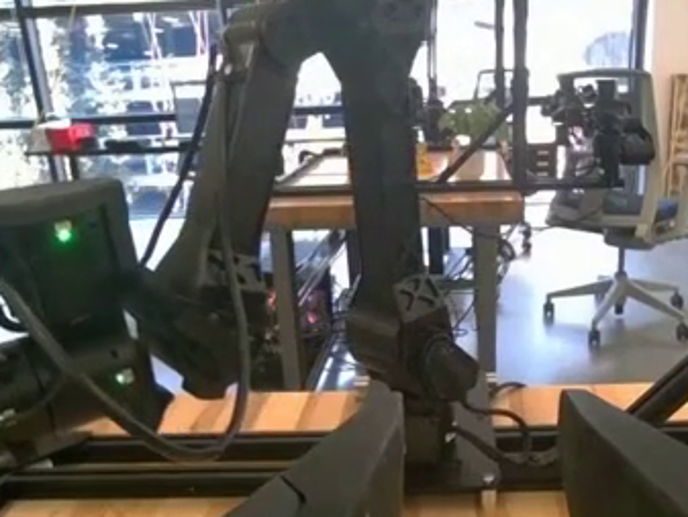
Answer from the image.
The offset in depth of the point at (544, 13) relative to the point at (19, 201) is 4.0 meters.
The range from the camera to the point at (466, 54) is 3.9 meters.
Taking depth into account, the point at (544, 13) and the point at (103, 74) are 2.9 meters apart.
The camera is separated from the point at (470, 37) by 3.9 meters.
